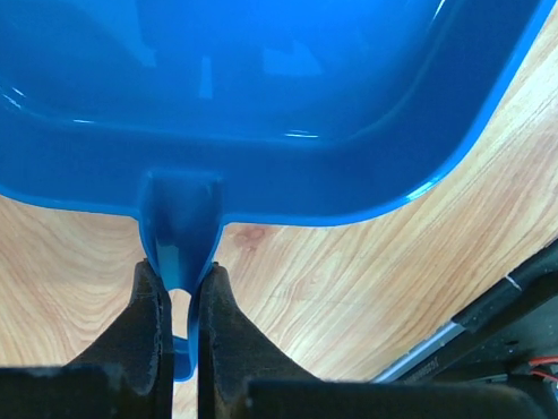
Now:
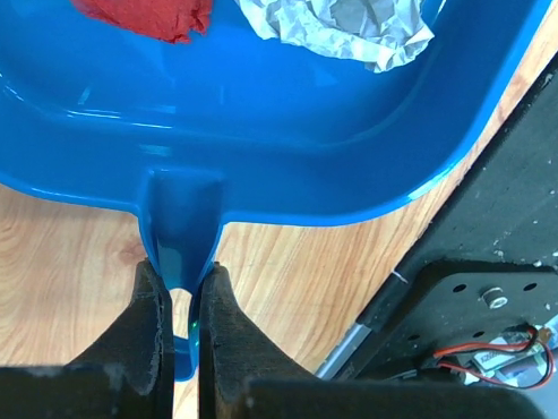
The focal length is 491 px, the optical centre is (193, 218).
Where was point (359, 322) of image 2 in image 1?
[455, 320]
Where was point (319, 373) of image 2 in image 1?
[398, 364]
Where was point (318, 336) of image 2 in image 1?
[408, 330]
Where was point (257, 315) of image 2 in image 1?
[353, 305]
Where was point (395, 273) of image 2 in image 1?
[508, 278]
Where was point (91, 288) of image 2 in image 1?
hidden
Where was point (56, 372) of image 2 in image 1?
on the gripper
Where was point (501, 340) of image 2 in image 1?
out of view
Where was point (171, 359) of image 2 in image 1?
on the gripper
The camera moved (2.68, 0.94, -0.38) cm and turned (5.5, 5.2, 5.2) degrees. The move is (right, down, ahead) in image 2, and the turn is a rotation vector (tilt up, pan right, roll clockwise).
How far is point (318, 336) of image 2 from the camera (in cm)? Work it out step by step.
Same point in image 1: (408, 330)
Lens distortion: small
Without the rotation = (408, 330) rotated by (-5.5, -5.2, -5.2) degrees = (372, 358)
Shift in x = 372 - 318 = 54 px
Pixels from centre = 372 - 193 = 179 px
Depth = (focal length * move right - pixels from centre * move ahead) / shift = (491 * 2.68 - 179 * (-0.38)) / 54 = (1315.88 - (-68.02)) / 54 = 1383.9 / 54 = 25.6 cm
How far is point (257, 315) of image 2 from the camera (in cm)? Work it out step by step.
Same point in image 1: (353, 305)
Lens distortion: small
Without the rotation = (353, 305) rotated by (-5.5, -5.2, -5.2) degrees = (317, 339)
Shift in x = 317 - 257 = 60 px
Pixels from centre = 317 - 193 = 124 px
Depth = (focal length * move right - pixels from centre * move ahead) / shift = (491 * 2.68 - 124 * (-0.38)) / 60 = (1315.88 - (-47.12)) / 60 = 1363 / 60 = 22.7 cm
